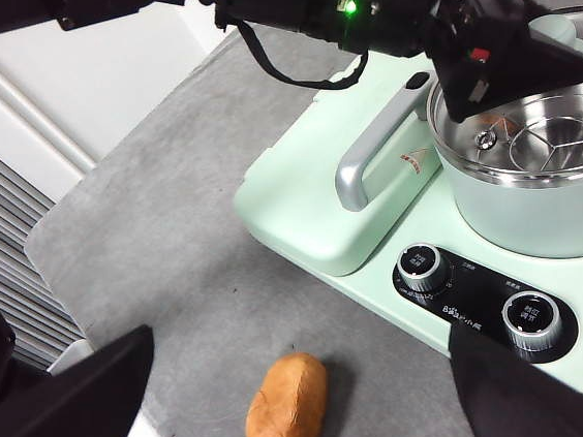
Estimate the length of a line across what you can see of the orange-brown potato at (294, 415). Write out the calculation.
Physical size ≈ 6.0 cm
Edges: (252, 400), (322, 426)
Size in pixels = √((322 - 252)² + (426 - 400)²) = 75 px
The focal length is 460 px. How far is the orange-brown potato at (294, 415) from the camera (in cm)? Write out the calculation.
Distance = focal length × physical size / size in pixels = 460 × 6.0 / 75 = 36.8 cm
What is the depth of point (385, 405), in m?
0.38
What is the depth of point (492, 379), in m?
0.10
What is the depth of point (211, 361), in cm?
48.0
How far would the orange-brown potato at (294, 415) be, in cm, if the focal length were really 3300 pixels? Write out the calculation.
Distance = focal length × physical size / size in pixels = 3300 × 6.0 / 75 = 264.0 cm
